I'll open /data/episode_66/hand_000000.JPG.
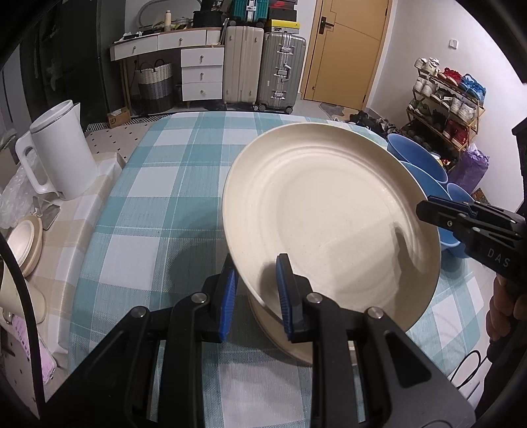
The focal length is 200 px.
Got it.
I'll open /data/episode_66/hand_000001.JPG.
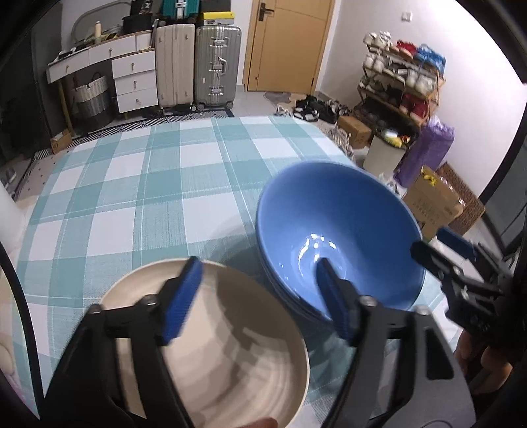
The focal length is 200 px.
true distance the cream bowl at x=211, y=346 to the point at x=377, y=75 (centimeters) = 214
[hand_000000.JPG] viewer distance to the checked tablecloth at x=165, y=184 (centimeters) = 31
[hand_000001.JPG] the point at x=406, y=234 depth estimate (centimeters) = 18
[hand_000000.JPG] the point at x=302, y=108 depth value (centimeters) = 200
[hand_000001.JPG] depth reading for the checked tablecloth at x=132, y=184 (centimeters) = 30
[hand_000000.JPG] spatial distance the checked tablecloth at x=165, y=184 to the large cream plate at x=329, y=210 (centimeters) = 26
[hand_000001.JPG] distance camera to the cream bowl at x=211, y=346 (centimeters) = 16
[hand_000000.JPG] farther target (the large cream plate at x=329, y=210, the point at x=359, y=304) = large cream plate at x=329, y=210
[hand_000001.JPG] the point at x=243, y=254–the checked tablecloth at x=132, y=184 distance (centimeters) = 23
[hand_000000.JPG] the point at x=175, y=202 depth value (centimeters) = 28
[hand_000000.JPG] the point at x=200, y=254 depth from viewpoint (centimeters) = 23
